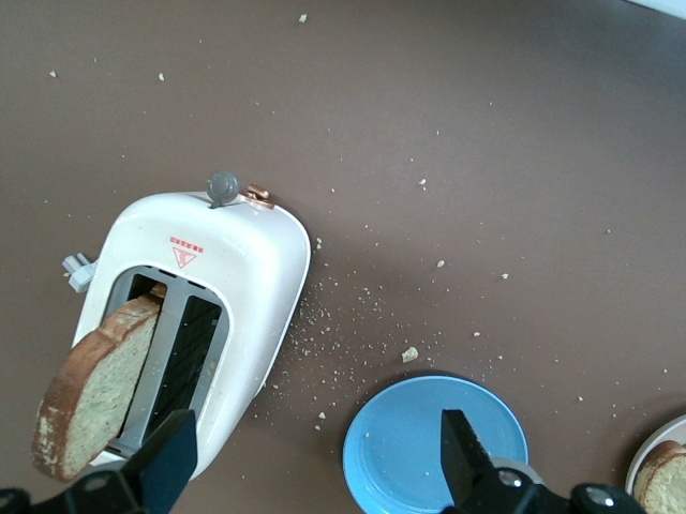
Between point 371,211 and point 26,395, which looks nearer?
point 371,211

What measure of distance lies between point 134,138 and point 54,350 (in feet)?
0.866

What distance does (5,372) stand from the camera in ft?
1.591

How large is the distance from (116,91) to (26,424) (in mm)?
406

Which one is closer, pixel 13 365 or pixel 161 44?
pixel 161 44

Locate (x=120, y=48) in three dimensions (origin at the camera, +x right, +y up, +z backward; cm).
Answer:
(-23.0, 21.6, -41.7)

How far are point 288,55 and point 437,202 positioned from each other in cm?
21.0

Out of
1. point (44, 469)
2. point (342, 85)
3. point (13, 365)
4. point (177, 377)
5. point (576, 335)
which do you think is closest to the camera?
point (44, 469)

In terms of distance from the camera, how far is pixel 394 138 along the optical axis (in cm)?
41.8

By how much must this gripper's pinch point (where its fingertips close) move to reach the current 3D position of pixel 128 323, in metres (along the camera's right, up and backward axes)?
(-0.130, 0.022, -0.101)

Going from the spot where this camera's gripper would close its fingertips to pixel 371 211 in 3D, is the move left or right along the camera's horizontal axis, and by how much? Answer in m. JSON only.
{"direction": "right", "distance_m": 0.036}

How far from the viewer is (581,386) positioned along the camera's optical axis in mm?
449

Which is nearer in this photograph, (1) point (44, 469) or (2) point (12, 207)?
(1) point (44, 469)

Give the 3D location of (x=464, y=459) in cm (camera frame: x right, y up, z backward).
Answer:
(3.3, -5.5, -11.5)

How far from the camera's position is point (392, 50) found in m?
0.404

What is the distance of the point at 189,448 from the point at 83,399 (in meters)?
0.135

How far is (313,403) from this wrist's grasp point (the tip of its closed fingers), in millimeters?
321

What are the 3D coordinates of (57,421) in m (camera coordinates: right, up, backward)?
(-0.161, -0.089, -0.229)

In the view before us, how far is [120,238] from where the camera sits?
28.3 cm

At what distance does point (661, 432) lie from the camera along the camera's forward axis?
1.424 ft

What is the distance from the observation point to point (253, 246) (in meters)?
0.286

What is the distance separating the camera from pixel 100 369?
0.243m

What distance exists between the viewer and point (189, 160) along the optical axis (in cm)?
43.2

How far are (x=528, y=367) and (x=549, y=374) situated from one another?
0.077 feet

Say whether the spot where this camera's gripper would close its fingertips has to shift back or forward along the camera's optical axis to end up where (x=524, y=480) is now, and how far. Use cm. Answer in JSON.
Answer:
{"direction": "back", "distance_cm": 6.3}

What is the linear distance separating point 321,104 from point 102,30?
0.233 metres

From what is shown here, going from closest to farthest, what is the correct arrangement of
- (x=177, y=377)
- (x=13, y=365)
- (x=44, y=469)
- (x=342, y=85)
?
1. (x=44, y=469)
2. (x=177, y=377)
3. (x=342, y=85)
4. (x=13, y=365)
